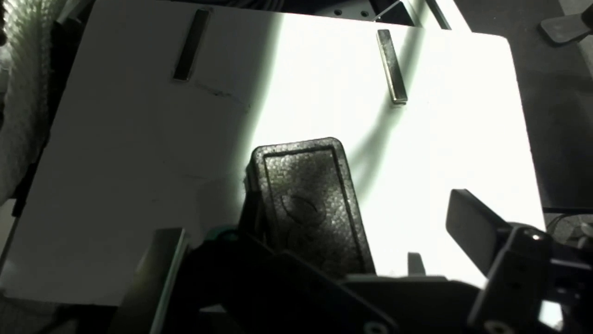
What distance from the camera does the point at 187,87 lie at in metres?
0.222

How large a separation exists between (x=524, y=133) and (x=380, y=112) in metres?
0.094

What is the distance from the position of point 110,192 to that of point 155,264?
119mm

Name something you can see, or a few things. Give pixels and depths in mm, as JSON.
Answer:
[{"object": "white tabletop", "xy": [468, 139], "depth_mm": 220}, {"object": "eraser", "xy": [308, 208], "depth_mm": 176}]

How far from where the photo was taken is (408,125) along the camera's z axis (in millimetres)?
223

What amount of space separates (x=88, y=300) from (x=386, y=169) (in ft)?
0.592

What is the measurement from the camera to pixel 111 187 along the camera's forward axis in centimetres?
19.6

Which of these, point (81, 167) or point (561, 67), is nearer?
point (81, 167)

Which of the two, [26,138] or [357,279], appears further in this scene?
[26,138]

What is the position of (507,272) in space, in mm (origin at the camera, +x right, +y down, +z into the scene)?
(56, 28, 90)

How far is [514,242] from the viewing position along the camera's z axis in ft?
0.362

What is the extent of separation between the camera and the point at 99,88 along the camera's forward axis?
218mm

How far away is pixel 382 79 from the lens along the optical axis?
23.4 cm

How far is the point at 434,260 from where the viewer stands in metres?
0.195

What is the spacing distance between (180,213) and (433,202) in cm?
15.0

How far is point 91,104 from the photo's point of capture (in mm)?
213

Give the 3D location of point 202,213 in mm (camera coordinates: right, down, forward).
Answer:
(-54, 26, 195)
